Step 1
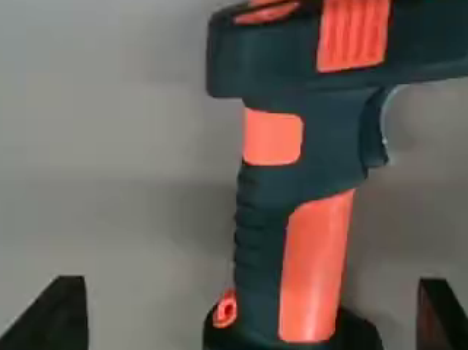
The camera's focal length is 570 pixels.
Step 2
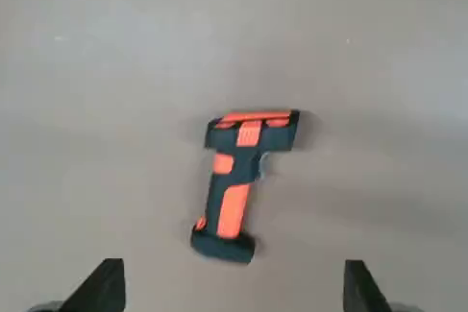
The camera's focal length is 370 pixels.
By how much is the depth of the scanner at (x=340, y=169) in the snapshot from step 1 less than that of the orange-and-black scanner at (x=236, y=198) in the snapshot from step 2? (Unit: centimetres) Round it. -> 23 centimetres
